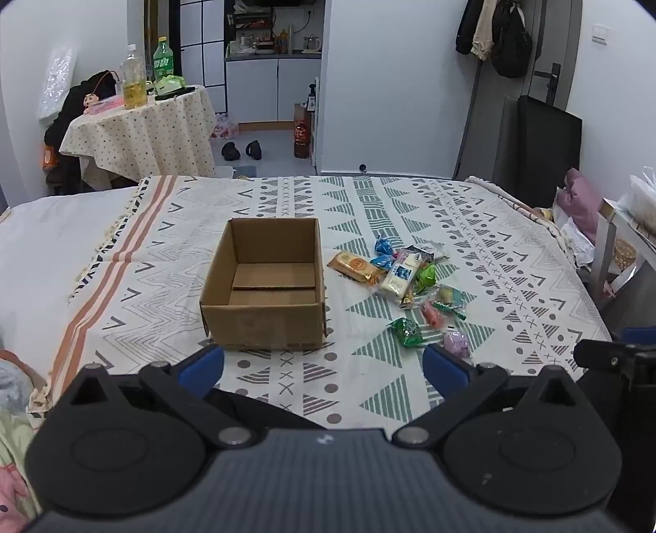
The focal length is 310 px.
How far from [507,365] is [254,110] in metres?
2.937

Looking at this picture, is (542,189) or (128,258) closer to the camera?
(128,258)

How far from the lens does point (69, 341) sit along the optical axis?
364 mm

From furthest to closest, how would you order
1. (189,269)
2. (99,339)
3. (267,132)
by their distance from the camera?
(267,132) > (189,269) > (99,339)

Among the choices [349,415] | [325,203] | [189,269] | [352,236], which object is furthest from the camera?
[325,203]

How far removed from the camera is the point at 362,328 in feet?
1.508

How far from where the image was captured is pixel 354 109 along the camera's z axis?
5.220 ft

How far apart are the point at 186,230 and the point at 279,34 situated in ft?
9.696

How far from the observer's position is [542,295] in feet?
1.708

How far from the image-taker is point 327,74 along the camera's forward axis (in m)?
1.438

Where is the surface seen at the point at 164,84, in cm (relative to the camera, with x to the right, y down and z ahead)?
(-55.3, -65.3, 80.3)

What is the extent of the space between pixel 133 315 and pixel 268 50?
9.441ft

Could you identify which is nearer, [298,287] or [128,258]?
[298,287]

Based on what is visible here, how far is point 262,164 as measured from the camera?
6.787 ft

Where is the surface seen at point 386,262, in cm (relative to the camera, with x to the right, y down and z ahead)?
(11.4, -1.9, 55.1)

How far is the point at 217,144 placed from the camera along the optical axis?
238.0 centimetres

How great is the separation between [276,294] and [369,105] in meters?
1.515

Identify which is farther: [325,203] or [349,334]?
[325,203]

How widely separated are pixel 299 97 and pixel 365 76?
4.249 ft

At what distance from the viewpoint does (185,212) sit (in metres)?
0.720

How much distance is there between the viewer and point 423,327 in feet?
1.526

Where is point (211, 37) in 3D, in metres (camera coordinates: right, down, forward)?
(-1.191, -2.493, 2.342)

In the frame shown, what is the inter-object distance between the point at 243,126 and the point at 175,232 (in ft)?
7.987
